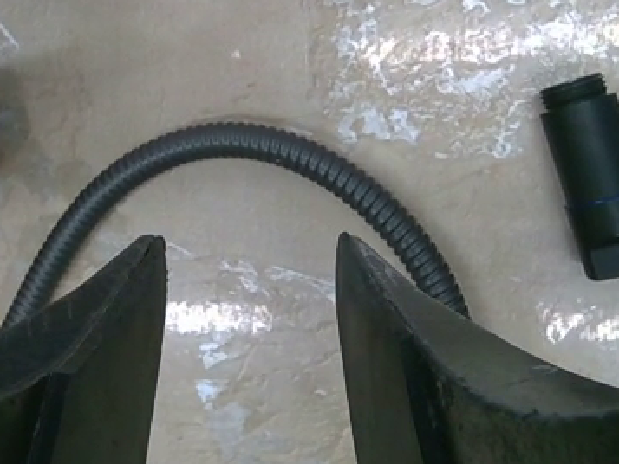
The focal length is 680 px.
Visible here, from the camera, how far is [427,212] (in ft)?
0.828

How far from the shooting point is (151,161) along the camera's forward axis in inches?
10.27

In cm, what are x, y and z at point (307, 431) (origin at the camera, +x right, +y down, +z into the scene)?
(-0.1, 7.8, 27.5)

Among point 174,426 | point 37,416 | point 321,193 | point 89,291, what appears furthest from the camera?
point 174,426

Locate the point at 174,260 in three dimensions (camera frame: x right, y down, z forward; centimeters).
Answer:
(-5.5, 1.1, 27.6)

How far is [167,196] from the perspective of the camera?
0.272 meters

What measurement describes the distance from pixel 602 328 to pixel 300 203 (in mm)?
114

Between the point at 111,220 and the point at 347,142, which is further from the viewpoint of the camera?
the point at 111,220

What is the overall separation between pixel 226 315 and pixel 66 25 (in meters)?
0.137

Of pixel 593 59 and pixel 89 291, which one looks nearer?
pixel 89 291

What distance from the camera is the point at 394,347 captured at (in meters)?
0.091

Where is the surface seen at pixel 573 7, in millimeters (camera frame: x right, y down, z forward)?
(89, -76, 232)

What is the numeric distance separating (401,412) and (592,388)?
0.073 feet

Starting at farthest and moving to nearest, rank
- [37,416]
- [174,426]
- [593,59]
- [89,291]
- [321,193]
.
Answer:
[174,426] > [321,193] > [593,59] > [89,291] > [37,416]

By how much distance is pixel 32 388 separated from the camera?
69 millimetres

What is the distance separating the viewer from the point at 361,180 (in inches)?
9.62

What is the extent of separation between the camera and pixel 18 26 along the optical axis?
27.5 cm

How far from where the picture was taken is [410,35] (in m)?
0.244

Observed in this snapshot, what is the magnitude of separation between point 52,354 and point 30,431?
2.2cm

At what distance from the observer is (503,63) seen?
23.9cm

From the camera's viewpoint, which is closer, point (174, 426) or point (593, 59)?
point (593, 59)

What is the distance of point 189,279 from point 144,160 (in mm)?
52

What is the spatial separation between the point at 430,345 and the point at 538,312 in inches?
6.81
